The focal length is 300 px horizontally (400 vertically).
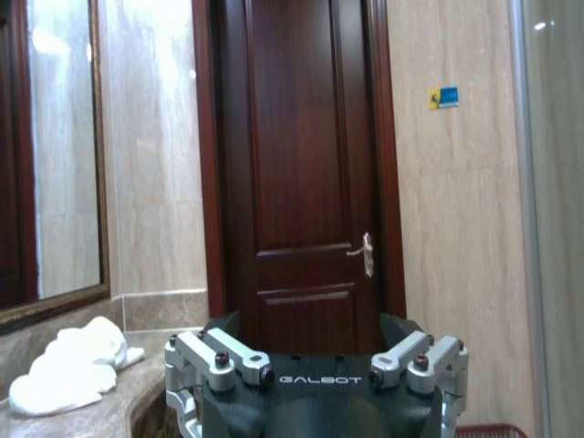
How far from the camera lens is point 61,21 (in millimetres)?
1282

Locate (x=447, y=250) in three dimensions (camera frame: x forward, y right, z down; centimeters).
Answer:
(122.5, 62.0, 9.4)

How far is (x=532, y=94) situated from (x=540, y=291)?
1.949 feet

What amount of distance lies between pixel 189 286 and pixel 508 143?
1.396 meters

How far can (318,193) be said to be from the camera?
1349 mm

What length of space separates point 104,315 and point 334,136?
42.62 inches

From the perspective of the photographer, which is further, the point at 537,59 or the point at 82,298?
the point at 537,59

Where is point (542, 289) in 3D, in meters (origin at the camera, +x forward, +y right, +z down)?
(1.163, 0.961, 0.205)

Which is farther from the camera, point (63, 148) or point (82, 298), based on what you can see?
point (63, 148)

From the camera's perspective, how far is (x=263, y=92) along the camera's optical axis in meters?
1.369

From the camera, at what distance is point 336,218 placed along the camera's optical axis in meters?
1.343

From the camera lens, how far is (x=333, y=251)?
1341 millimetres

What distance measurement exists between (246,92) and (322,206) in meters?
0.524

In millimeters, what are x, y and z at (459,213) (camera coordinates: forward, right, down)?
(1226, 670, -21)

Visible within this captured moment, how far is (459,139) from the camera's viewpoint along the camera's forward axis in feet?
4.051

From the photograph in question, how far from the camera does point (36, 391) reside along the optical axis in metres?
0.708

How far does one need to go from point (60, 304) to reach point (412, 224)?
1269 mm

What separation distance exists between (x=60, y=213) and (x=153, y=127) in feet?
1.569

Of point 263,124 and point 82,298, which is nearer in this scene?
point 82,298

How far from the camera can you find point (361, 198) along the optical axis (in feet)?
4.386

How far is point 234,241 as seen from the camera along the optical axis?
1352mm
